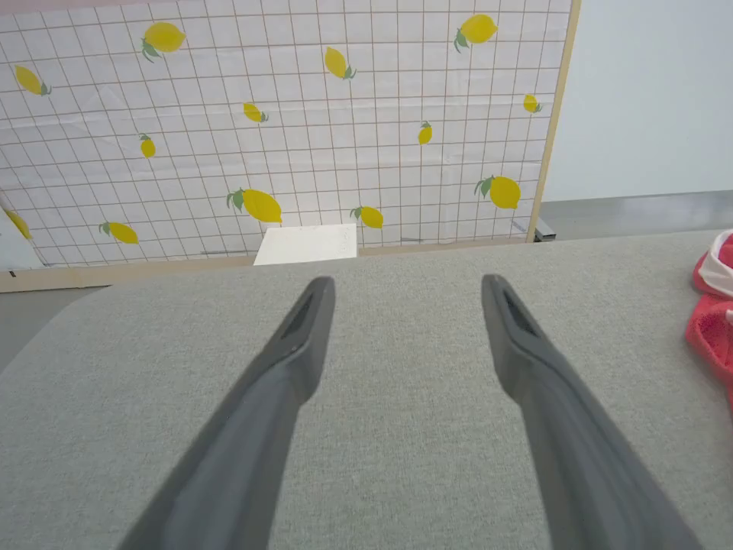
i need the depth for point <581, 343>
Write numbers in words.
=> twenty-eight centimetres
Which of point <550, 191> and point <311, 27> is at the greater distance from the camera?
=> point <550, 191>
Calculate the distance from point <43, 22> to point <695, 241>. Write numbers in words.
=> one hundred seven centimetres
